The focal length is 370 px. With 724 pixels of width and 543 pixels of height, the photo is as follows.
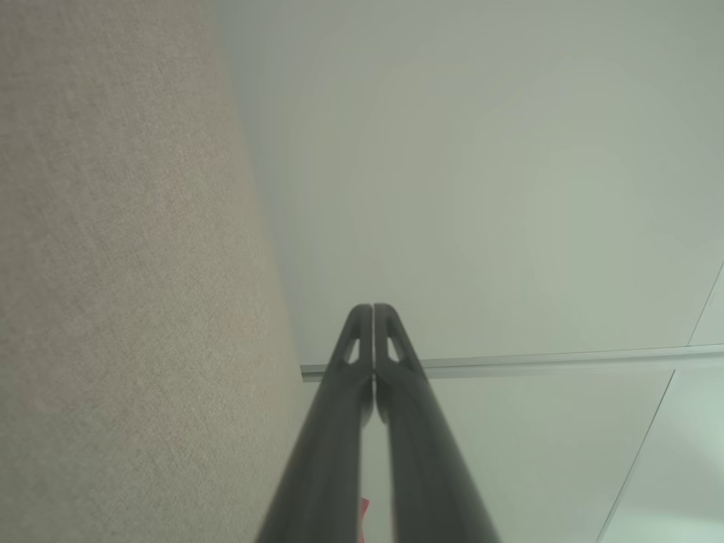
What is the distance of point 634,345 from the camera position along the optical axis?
789mm

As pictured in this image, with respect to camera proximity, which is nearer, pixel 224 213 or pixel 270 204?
pixel 224 213

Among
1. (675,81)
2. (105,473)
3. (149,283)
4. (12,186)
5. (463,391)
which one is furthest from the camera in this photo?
(463,391)

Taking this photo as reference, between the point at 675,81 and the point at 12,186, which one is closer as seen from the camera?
the point at 12,186

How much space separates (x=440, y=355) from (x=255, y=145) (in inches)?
24.11

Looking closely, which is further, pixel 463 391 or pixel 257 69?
pixel 463 391

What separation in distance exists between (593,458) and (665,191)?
75.1 centimetres

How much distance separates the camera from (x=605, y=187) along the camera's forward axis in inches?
25.65

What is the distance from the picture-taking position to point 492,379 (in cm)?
90.2

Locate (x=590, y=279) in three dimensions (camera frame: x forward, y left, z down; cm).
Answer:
(73.6, -46.9, 1.6)

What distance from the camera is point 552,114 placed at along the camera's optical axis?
0.616m

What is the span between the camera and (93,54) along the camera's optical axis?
0.594ft

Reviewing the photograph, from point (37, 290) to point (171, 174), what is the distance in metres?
0.118

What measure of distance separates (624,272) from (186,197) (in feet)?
2.611

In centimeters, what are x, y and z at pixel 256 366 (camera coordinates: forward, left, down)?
(34.9, 10.0, 9.0)

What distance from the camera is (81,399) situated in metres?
0.159

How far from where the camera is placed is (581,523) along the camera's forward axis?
3.635 feet

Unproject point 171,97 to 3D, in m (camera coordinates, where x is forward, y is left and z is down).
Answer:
(0.249, 0.124, -0.114)

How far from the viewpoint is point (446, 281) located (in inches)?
31.14

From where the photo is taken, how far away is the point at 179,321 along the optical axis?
0.768 ft

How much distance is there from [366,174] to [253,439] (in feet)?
1.651

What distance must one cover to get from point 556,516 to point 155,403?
53.74 inches

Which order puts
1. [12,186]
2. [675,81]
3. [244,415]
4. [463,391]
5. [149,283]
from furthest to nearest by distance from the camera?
[463,391] → [675,81] → [244,415] → [149,283] → [12,186]
